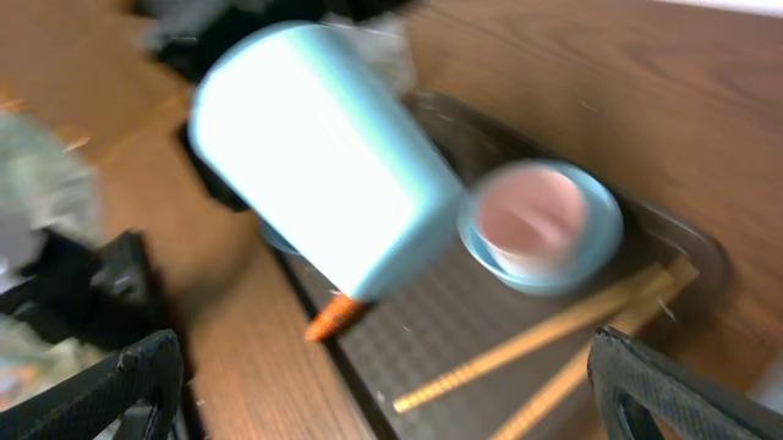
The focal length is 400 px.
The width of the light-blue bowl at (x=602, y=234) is 105 mm.
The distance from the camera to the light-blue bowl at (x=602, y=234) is 305 mm.
